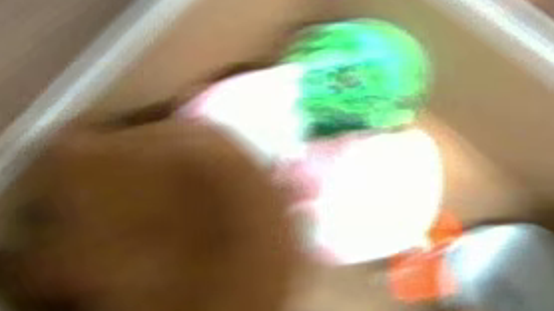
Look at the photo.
depth at the brown plush toy @ (152,258): 21.2 cm
the green ball @ (363,60) depth from viewpoint: 25.7 cm
width of the green ball @ (363,60): 5.4 cm
